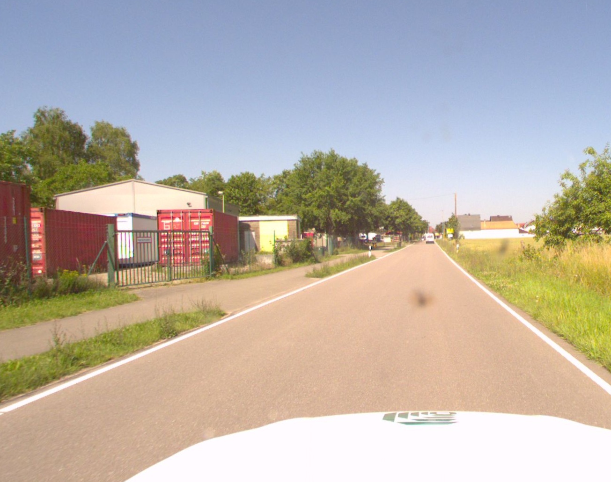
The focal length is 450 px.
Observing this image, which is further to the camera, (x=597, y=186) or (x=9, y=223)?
(x=597, y=186)

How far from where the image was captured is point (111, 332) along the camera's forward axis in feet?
27.0

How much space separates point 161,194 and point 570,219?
26.0 meters

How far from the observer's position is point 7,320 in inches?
395

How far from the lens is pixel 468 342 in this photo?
6.28 m

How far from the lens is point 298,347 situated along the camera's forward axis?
678 centimetres

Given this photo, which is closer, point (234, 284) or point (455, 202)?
point (234, 284)

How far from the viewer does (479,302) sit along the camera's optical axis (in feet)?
33.5

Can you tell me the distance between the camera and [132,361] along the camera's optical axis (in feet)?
21.4

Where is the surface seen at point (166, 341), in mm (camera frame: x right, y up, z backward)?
(-2009, -1530, -7732)

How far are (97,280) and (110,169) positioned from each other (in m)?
56.5

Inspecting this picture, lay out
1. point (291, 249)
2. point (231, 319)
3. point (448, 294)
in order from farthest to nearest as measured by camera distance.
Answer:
point (291, 249) → point (448, 294) → point (231, 319)

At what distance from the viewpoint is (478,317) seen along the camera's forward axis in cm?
835

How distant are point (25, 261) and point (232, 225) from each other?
14.0 m

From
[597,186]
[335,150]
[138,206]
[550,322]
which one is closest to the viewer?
[550,322]

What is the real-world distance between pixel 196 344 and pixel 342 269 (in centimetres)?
1612

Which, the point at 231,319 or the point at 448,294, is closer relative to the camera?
the point at 231,319

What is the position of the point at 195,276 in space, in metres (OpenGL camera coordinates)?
(-3.90, -1.32, -18.87)

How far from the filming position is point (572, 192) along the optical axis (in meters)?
17.0

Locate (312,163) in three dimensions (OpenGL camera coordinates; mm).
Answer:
(1445, 10367, -62959)

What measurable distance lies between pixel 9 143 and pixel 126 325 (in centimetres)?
5919

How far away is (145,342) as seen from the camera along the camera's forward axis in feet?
25.3

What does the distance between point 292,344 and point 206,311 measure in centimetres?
362
